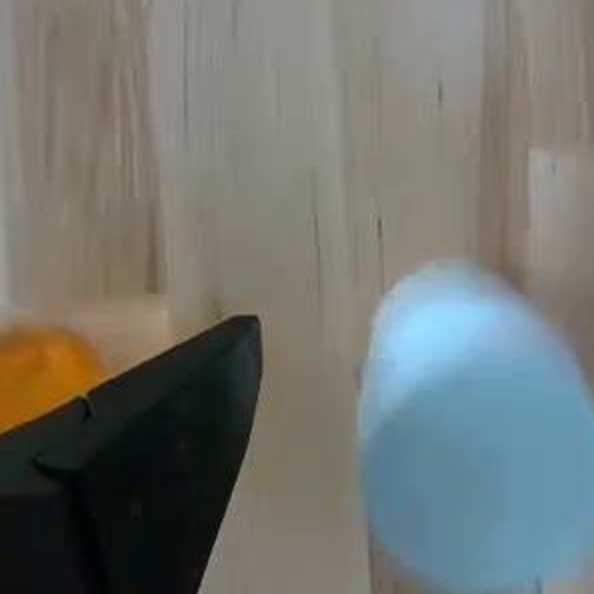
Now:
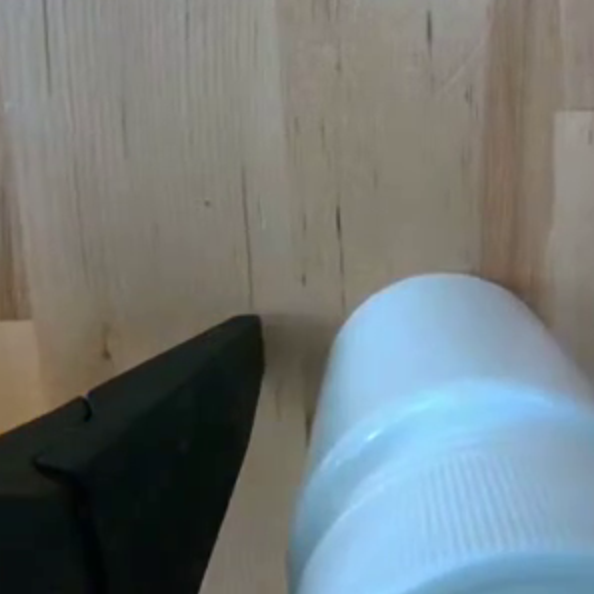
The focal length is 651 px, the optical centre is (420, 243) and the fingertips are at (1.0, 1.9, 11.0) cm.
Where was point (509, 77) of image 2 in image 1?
[496, 118]
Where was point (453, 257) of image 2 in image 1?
[459, 248]
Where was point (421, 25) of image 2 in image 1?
[434, 87]
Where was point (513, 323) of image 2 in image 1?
[501, 302]
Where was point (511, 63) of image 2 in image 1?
[497, 108]
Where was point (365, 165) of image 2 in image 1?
[397, 185]
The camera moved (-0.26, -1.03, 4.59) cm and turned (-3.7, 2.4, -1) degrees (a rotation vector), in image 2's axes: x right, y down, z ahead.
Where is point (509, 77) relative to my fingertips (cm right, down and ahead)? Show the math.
Same point in image 1: (496, 118)
Lens distortion: small
Without the rotation = (496, 118) rotated by (3.7, -2.4, 1) degrees = (472, 76)
Shift in x = 472 − 509 = -37 px
Pixels from centre = 472 − 420 = 52 px
Depth = (focal length × move right − pixels from centre × move ahead) / shift = (651 × (-0.26) − 52 × 4.59) / (-37) = (-169.26 − 238.68) / (-37) = -407.94 / (-37) = 11.0 cm
Right of the camera = (x − centre x) × depth / focal length = (509 − 420) × 11.0 / 651 = 1.5 cm
Down from the camera = (y − centre y) × depth / focal length = (77 − 243) × 11.0 / 651 = -2.8 cm
Offset = (right, down, depth) − fingertips = (1.5, -2.8, 11.0) − (1.0, 1.9, 11.0) = (0.5, -4.7, 0.0) cm
Between the fingers? no
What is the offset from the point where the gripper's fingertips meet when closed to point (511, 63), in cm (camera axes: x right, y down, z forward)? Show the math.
Same point in image 1: (497, 108)
Lens distortion: small
Without the rotation = (497, 108) rotated by (3.7, -2.4, 1) degrees = (473, 65)
Shift in x = 473 − 511 = -38 px
Pixels from centre = 473 − 420 = 53 px
Depth = (focal length × move right − pixels from centre × move ahead) / shift = (651 × (-0.26) − 53 × 4.59) / (-38) = (-169.26 − 243.27) / (-38) = -412.53 / (-38) = 10.9 cm
Right of the camera = (x − centre x) × depth / focal length = (511 − 420) × 10.9 / 651 = 1.5 cm
Down from the camera = (y − centre y) × depth / focal length = (63 − 243) × 10.9 / 651 = -3.0 cm
Offset = (right, down, depth) − fingertips = (1.5, -3.0, 10.9) − (1.0, 1.9, 11.0) = (0.5, -4.9, -0.1) cm
Between the fingers? no
